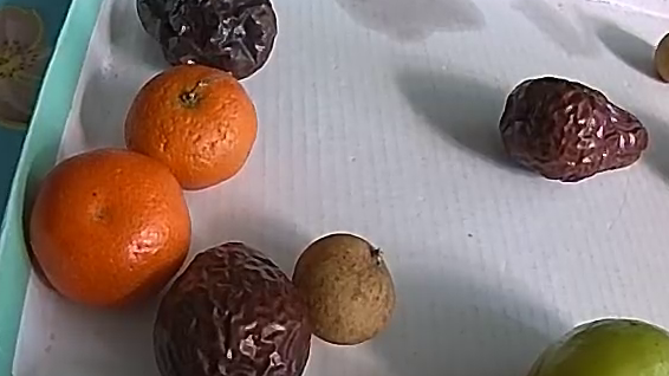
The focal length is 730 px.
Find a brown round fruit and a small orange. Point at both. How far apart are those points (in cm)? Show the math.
Brown round fruit: pixel (344, 278), depth ≈ 16.9 cm
Small orange: pixel (108, 231), depth ≈ 16.2 cm
Difference in the image plane ≈ 5.5 cm
Depth difference = 16.9 - 16.2 = 0.7 cm
Total distance = sqrt(difference in the image plane^2 + depth difference^2) = sqrt(5.5^2 + 0.7^2) = 5.5 cm
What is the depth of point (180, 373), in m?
0.155
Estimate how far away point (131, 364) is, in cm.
17.7
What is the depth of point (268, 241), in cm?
20.0
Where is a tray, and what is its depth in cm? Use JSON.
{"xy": [409, 12], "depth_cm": 26.9}
